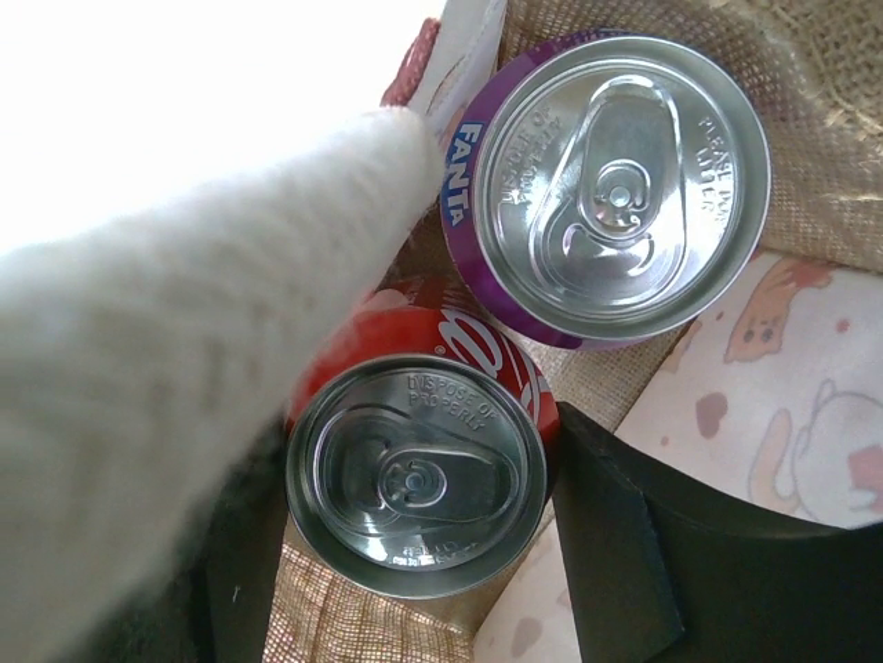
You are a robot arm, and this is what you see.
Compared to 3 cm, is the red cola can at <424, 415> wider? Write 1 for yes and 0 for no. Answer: 1
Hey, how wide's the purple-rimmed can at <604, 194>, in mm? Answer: about 60 mm
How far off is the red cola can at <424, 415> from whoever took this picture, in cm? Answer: about 11.1 cm
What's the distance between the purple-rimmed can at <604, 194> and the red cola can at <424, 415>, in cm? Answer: about 5.6 cm
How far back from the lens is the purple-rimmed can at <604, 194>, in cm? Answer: about 10.1 cm
